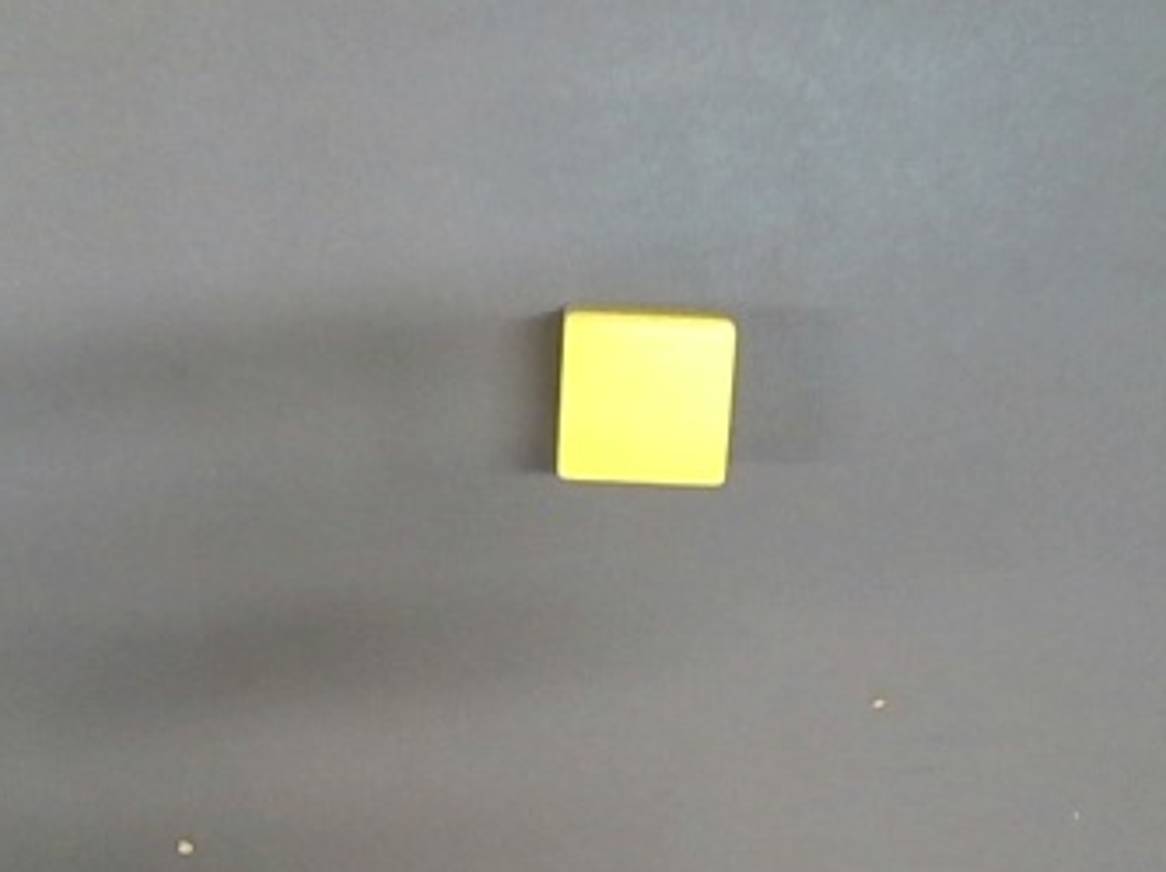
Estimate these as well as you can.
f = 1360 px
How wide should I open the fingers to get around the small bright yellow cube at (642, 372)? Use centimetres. Approximately 5.0 centimetres.
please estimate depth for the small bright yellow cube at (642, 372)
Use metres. Around 0.399 metres.
